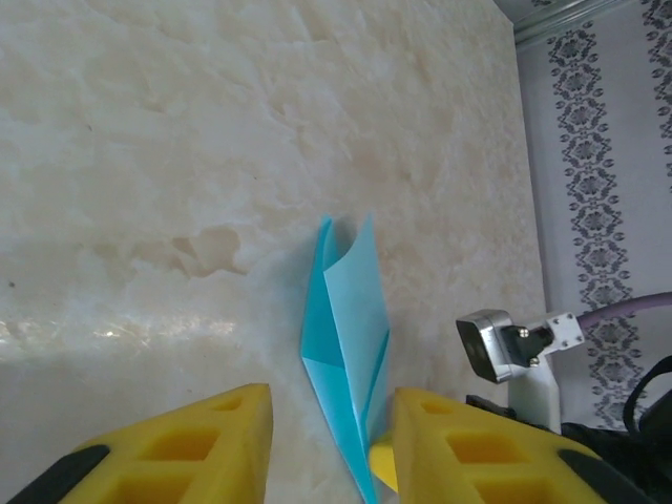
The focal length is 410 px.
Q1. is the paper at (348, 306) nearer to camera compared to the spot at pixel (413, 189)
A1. Yes

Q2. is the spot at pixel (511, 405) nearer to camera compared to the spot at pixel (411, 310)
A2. Yes

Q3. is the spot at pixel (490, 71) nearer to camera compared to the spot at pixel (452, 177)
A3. No

